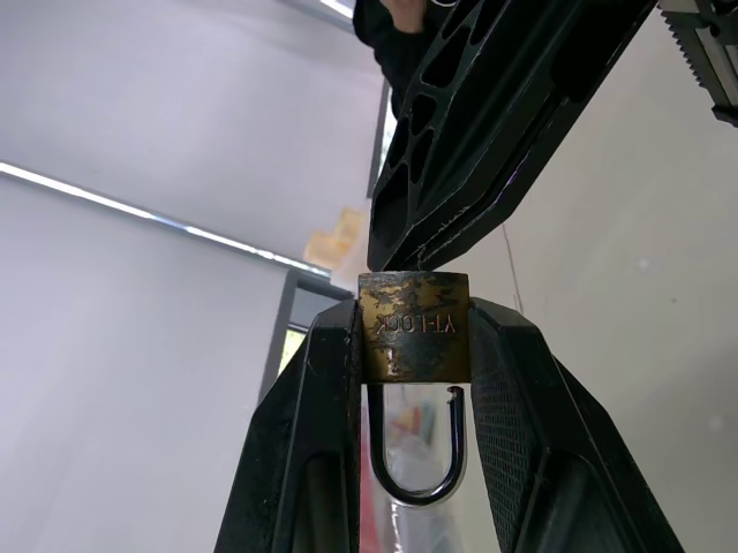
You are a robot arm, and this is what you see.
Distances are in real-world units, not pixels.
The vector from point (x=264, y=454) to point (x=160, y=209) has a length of 912 mm.
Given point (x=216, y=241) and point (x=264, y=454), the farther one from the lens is point (x=216, y=241).
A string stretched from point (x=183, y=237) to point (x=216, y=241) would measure 59 mm.
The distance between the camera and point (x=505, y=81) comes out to 75 mm.
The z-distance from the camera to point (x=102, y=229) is 811 mm.
